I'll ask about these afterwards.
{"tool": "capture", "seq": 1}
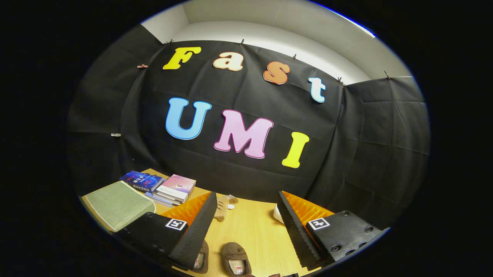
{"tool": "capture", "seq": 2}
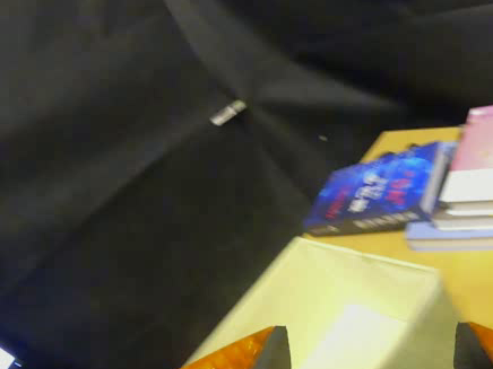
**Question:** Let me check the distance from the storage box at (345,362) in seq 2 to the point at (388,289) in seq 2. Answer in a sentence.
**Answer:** As the crow flies, the storage box at (345,362) in seq 2 to the point at (388,289) in seq 2 is 16.0 cm.

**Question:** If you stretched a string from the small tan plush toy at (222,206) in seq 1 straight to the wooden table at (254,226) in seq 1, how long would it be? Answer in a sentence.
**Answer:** The actual distance between the small tan plush toy at (222,206) in seq 1 and the wooden table at (254,226) in seq 1 is close to 20.6 cm.

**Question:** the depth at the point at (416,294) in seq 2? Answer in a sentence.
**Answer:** Relative to the camera, the point at (416,294) in seq 2 sits at a depth of 32.7 cm.

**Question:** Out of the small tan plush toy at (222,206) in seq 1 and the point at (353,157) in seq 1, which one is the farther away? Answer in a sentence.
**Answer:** Of the pair the small tan plush toy at (222,206) in seq 1 and the point at (353,157) in seq 1, the one farther out is the point at (353,157) in seq 1.

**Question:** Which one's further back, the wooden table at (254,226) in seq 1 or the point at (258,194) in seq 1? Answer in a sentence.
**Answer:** Of the pair the wooden table at (254,226) in seq 1 and the point at (258,194) in seq 1, the one farther out is the point at (258,194) in seq 1.

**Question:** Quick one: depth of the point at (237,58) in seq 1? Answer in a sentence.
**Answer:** The estimated depth of the point at (237,58) in seq 1 from the camera is 82.3 cm.

